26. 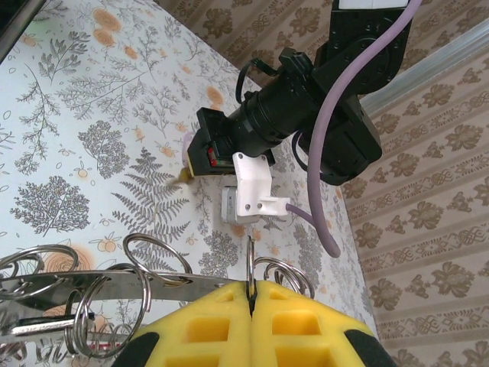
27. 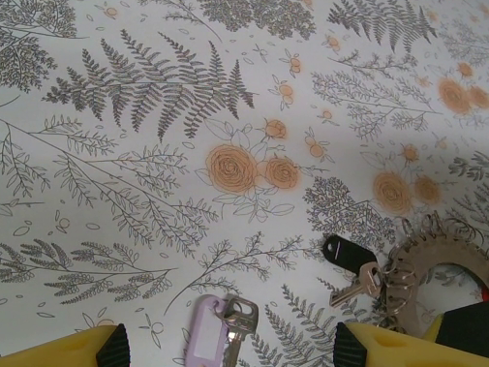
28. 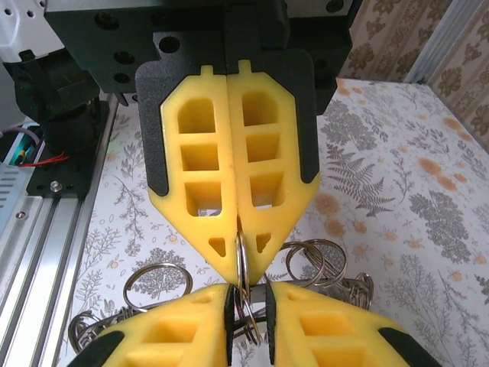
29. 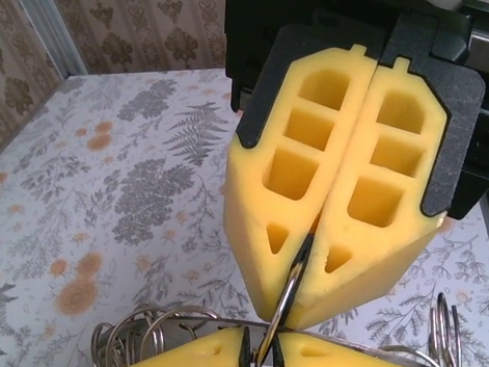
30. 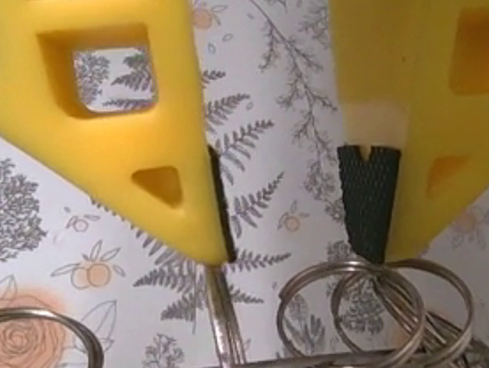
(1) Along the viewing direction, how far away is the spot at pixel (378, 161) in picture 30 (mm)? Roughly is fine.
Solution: approx. 88 mm
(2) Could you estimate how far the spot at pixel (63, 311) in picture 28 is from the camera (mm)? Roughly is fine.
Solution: approx. 301 mm
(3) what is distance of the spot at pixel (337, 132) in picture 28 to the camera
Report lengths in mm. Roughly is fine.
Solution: approx. 558 mm
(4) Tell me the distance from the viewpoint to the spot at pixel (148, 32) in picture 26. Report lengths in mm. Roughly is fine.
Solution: approx. 491 mm
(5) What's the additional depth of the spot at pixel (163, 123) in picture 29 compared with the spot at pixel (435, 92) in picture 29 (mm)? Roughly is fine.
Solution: approx. 560 mm
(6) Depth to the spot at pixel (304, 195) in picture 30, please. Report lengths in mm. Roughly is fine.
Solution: approx. 359 mm
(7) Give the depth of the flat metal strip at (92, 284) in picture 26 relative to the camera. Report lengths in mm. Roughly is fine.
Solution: approx. 127 mm
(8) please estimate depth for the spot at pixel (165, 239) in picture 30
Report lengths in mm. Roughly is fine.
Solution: approx. 82 mm
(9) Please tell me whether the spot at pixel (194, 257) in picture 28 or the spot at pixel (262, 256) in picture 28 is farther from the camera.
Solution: the spot at pixel (194, 257) in picture 28
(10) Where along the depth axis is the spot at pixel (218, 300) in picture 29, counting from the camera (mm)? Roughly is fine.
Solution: approx. 410 mm
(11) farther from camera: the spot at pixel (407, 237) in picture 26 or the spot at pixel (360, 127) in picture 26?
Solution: the spot at pixel (407, 237) in picture 26
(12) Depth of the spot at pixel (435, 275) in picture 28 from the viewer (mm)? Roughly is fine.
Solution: approx. 391 mm
